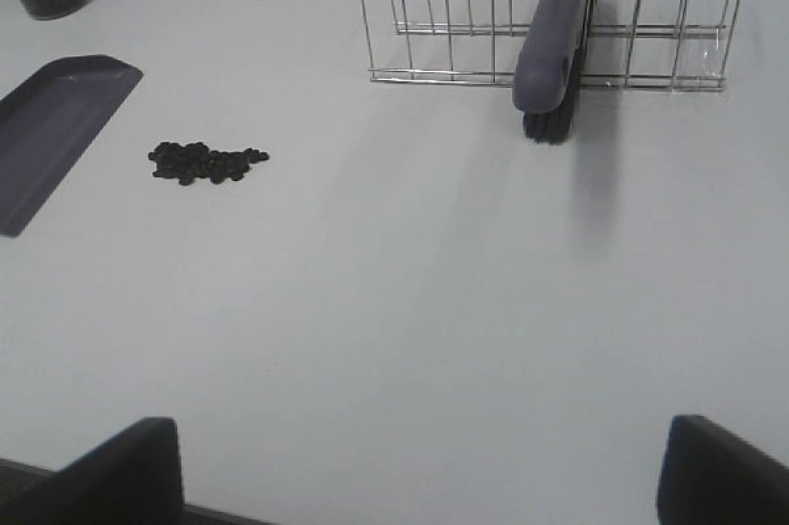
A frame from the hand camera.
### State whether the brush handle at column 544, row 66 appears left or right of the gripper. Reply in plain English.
The brush handle at column 544, row 66 lies to the gripper's right.

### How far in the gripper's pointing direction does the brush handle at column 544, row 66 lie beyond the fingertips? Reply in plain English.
The approach depth from the fingertips to the brush handle at column 544, row 66 is about 10.5 in.

